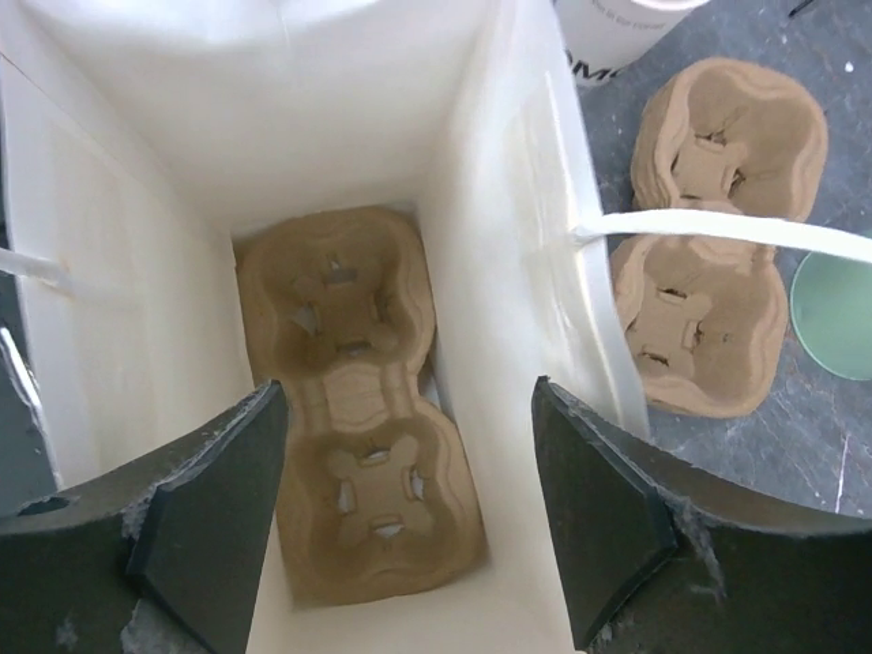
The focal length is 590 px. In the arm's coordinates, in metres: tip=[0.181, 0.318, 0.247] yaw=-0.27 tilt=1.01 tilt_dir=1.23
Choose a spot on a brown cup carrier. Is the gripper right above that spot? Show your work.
Brown cup carrier: pixel (344, 314)
Spot straight below the gripper: (377, 397)
Gap right in the image: about -0.019 m
Gap up in the image: about 0.048 m
Image right, in the arm's axes = (cos(yaw), sin(yaw)) = (cos(-0.27), sin(-0.27)) = (0.964, -0.267)
Image up, in the arm's axes = (-sin(yaw), cos(yaw)) = (0.267, 0.964)
Move = gap right * image right + gap up * image up = -0.019 * (0.964, -0.267) + 0.048 * (0.267, 0.964) = (-0.005, 0.051) m
New position = tip + move = (0.181, 0.318) + (-0.005, 0.051) = (0.176, 0.369) m
Distance to move = sqrt((-0.005)^2 + 0.051^2) = 0.051 m
Lined up (within 0.02 m)? 0.051 >= 0.02, so no
